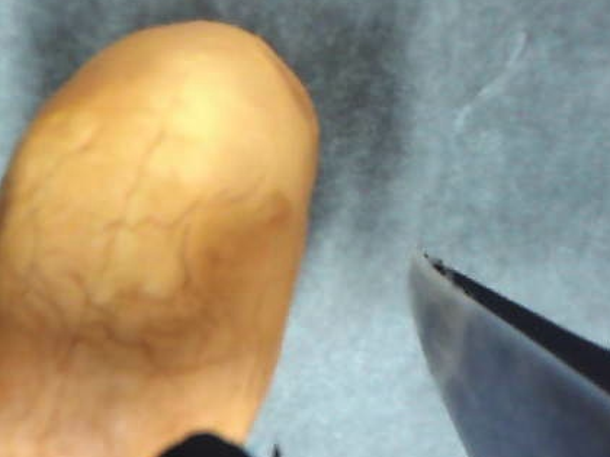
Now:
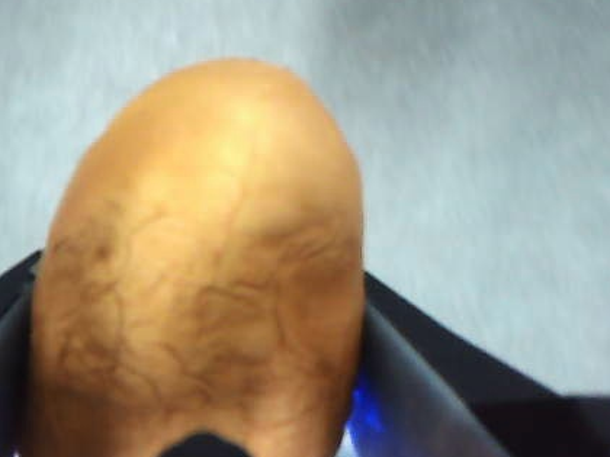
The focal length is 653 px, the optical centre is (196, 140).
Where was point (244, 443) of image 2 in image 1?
moved
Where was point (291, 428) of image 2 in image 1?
moved
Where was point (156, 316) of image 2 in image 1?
moved
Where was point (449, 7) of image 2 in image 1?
out of view
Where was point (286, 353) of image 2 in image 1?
moved
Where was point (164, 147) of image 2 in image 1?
moved
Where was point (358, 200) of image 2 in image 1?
moved
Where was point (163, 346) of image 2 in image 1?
moved
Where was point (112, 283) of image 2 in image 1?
moved
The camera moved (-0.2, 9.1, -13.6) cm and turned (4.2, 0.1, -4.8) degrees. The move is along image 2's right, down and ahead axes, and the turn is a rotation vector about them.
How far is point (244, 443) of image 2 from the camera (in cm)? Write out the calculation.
In image 1: it moved, so can't triangulate
Depth by eye ≈ 8.5 cm
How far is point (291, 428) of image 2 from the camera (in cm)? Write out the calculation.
In image 1: it moved, so can't triangulate
Depth by eye ≈ 8.8 cm
